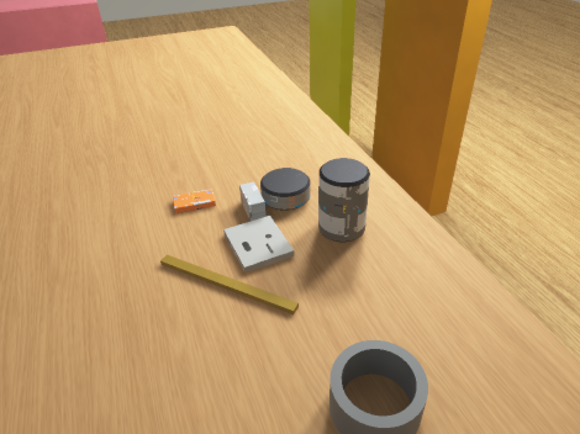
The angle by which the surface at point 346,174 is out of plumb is 90 degrees.
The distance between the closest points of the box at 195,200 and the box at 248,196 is 4.3 cm.
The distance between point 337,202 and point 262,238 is 13.0 cm.
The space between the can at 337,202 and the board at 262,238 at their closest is 5.7 cm.
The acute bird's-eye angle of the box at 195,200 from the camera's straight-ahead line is 76 degrees.
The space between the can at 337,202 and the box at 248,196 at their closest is 8.8 cm.
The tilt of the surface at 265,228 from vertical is 89 degrees.
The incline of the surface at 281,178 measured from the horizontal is 0 degrees.
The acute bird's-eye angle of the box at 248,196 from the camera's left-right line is 71 degrees.
